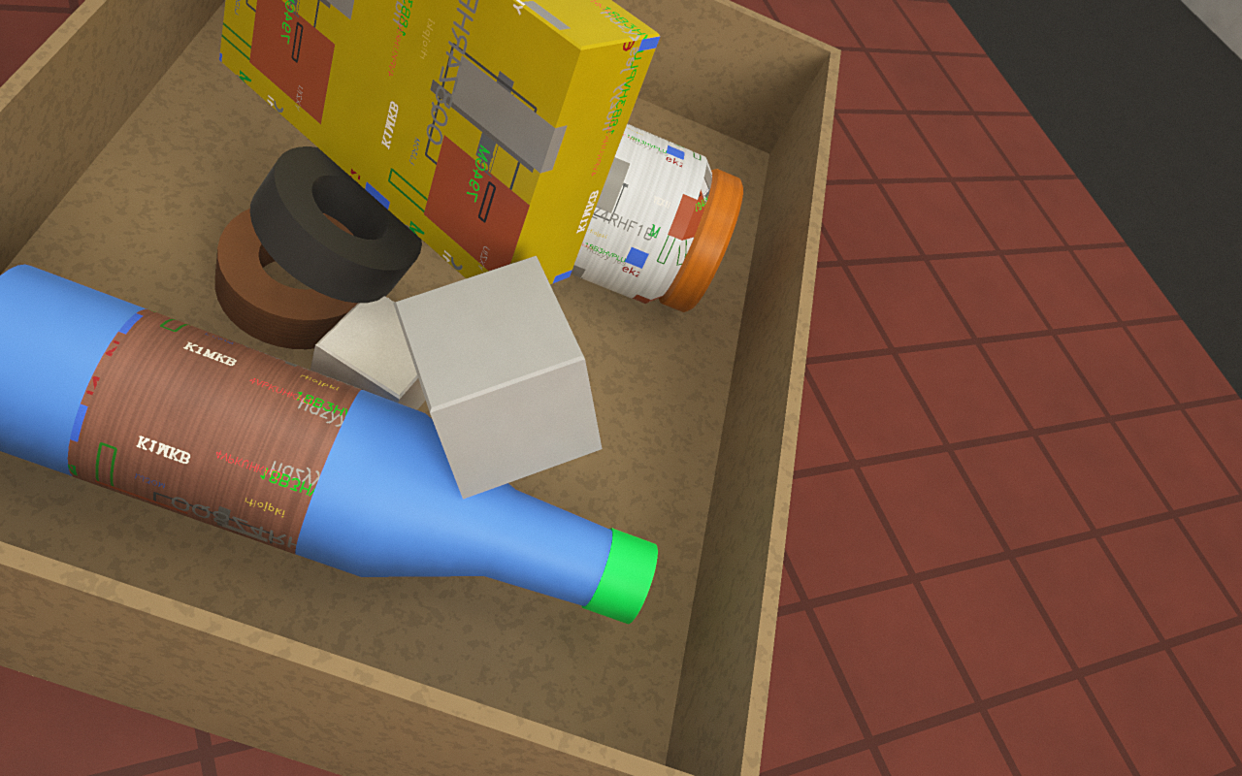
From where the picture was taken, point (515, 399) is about 13.3 inches away.
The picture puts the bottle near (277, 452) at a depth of 13.7 inches.
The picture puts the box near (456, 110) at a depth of 14.4 inches.
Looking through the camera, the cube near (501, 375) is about 13.1 inches away.
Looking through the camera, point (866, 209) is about 24.7 inches away.
